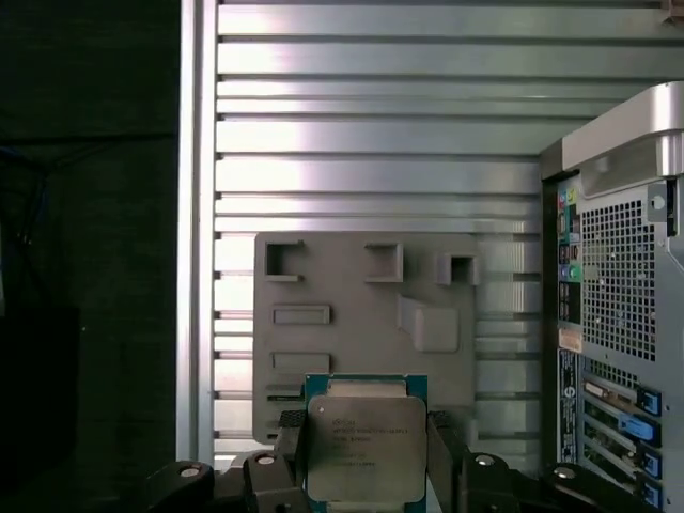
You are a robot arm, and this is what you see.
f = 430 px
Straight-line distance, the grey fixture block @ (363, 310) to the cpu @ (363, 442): 27 centimetres.
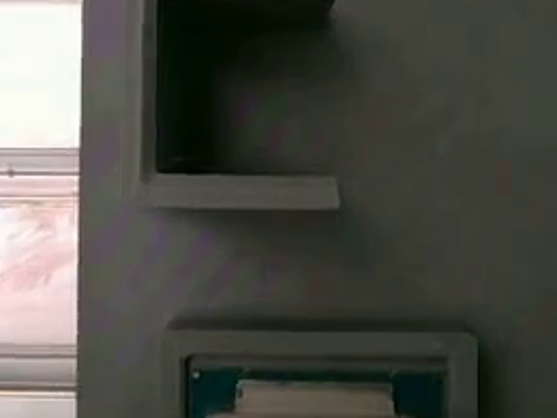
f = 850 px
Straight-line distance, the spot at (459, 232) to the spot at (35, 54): 9 centimetres.
